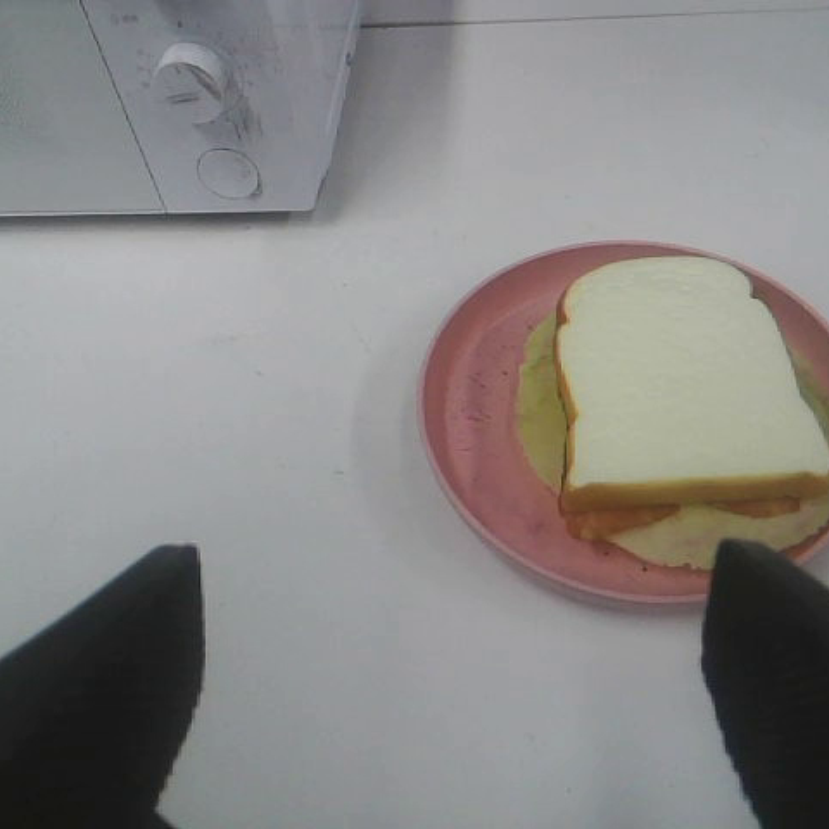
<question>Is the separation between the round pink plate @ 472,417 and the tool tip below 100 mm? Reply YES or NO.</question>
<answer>NO</answer>
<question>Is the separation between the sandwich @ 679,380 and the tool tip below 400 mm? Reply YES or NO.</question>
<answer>YES</answer>
